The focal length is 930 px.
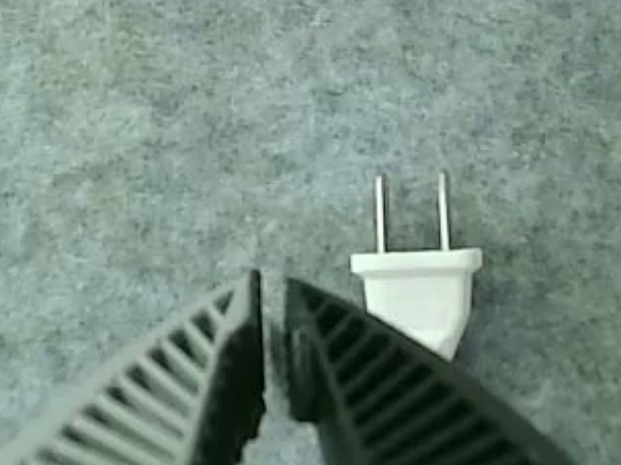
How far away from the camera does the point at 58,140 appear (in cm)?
18.7

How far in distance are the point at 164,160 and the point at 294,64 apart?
0.03 m

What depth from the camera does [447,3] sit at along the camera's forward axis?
0.19 meters

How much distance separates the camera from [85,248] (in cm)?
18.0

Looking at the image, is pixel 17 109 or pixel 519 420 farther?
pixel 17 109

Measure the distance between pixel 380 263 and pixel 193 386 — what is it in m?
0.06

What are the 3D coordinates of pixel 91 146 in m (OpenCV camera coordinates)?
(-0.043, -0.017, 0.186)

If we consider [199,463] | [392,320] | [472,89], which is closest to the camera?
[199,463]

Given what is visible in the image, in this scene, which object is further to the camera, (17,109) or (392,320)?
(17,109)

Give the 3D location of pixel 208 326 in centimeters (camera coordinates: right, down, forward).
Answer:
(-1.3, 1.2, 11.9)

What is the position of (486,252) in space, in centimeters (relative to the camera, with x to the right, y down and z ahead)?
(3.3, 0.4, 17.7)

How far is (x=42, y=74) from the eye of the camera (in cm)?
19.1

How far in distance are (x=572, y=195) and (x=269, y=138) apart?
0.06 metres

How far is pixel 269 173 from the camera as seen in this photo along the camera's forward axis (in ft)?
0.60

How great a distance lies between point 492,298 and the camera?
175 mm

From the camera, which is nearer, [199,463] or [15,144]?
[199,463]

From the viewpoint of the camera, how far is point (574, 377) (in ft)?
0.56

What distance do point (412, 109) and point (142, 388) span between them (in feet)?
0.32

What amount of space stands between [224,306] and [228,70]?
0.259 feet

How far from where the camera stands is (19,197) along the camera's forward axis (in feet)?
0.60

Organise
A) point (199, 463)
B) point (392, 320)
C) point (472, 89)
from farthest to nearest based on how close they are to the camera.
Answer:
1. point (472, 89)
2. point (392, 320)
3. point (199, 463)

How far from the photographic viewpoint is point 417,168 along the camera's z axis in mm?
182

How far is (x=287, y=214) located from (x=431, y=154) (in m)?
0.03
